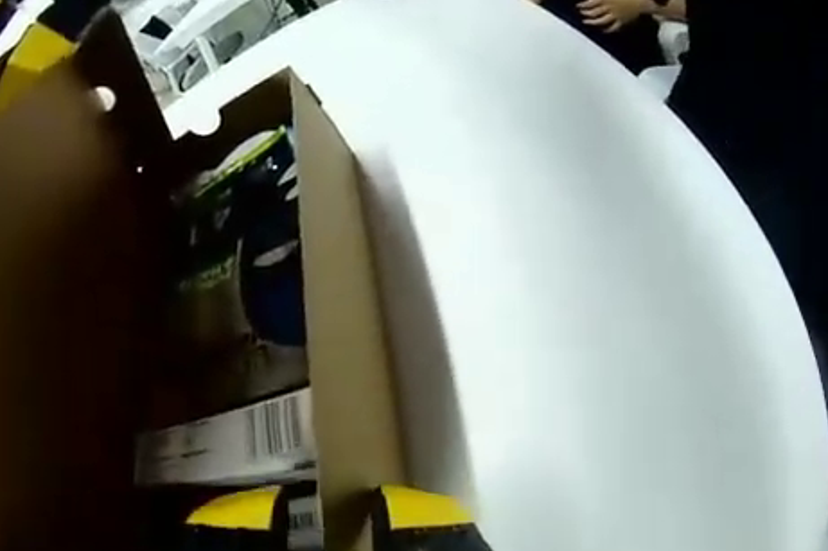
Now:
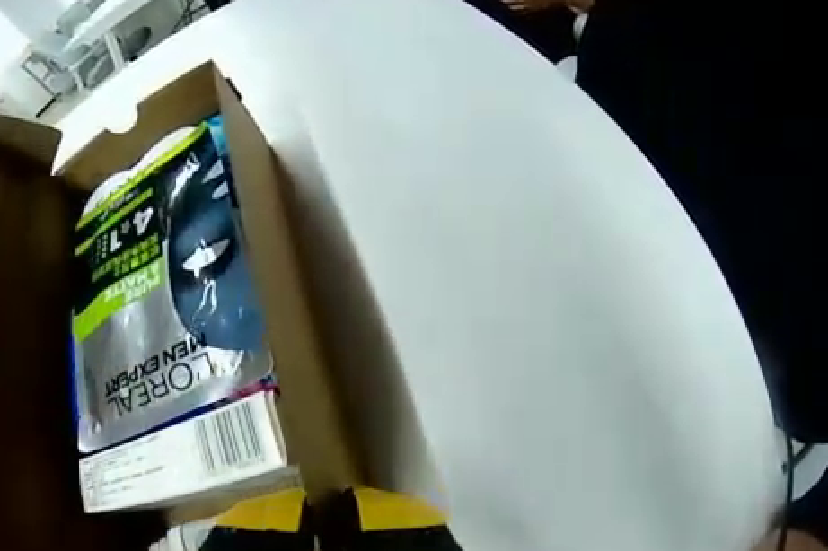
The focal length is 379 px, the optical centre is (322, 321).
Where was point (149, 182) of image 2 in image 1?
[229, 182]
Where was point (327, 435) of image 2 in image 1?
[368, 434]
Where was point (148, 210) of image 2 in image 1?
[226, 209]
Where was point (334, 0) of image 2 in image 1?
[413, 9]
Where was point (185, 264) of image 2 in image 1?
[256, 261]
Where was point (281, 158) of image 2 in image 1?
[362, 165]
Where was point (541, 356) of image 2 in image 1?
[598, 379]
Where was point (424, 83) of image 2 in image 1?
[501, 93]
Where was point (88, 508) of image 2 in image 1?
[137, 481]
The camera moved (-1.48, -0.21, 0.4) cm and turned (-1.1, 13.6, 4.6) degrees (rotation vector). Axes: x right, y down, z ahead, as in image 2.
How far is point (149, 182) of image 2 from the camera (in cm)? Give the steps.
In image 1: (229, 182)
Lens distortion: too large to triangulate
Depth by eye: about 20.4 cm
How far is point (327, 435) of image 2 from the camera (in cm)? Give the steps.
In image 1: (368, 434)
Lens distortion: small
Without the rotation = (368, 434) rotated by (1.1, -13.6, -4.6) degrees = (286, 425)
Shift in x = 286 - 327 = -41 px
Pixels from centre = 286 - 322 = -36 px
Depth = (focal length * move right - pixels from centre * move ahead) / shift = (379 * (-1.48) - (-36) * 0.4) / (-41) = (-560.92 - (-14.4)) / (-41) = -546.52 / (-41) = 13.3 cm
